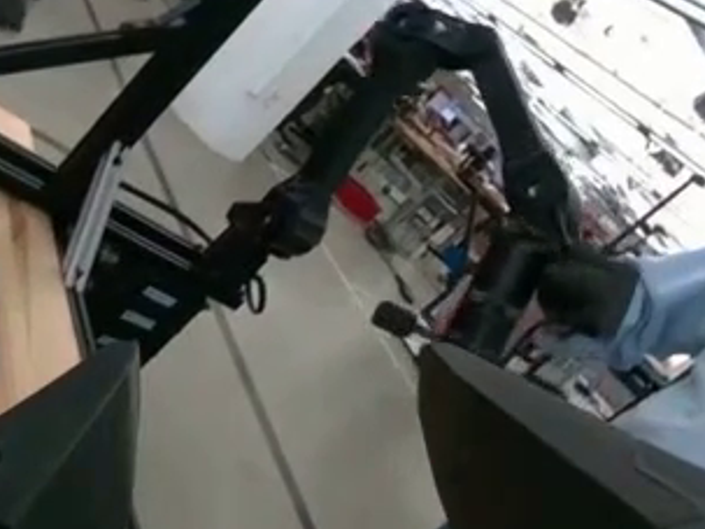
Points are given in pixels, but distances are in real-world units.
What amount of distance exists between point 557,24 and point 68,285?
4.47 metres

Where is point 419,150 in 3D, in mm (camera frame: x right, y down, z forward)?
(391, -703, 4770)

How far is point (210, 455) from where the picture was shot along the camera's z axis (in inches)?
89.03

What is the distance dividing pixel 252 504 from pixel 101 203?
1746 millimetres

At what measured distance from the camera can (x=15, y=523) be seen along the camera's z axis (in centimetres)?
5.5

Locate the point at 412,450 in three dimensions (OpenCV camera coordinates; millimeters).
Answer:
(257, 848, 3568)

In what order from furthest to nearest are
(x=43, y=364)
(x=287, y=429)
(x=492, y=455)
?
(x=287, y=429), (x=43, y=364), (x=492, y=455)

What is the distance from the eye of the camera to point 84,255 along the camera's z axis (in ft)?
2.22

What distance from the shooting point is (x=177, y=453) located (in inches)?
84.56

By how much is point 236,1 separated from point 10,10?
1.318 feet

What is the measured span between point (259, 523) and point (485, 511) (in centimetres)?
226.9

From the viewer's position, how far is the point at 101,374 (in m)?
0.09

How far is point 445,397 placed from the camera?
10.0cm

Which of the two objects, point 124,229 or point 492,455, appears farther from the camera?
point 124,229

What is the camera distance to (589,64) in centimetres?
459.6

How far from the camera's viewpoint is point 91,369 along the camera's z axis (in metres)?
0.09

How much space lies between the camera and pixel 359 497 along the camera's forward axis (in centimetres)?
283.0

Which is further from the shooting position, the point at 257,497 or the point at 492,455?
the point at 257,497

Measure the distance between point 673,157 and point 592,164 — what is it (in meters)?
0.40

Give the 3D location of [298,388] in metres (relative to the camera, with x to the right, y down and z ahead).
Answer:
(-0.228, 0.500, 3.090)

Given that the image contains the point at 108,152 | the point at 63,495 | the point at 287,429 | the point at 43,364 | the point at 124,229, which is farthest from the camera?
the point at 287,429

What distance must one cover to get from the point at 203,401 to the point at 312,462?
0.51 meters

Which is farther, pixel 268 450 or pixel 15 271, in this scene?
pixel 268 450
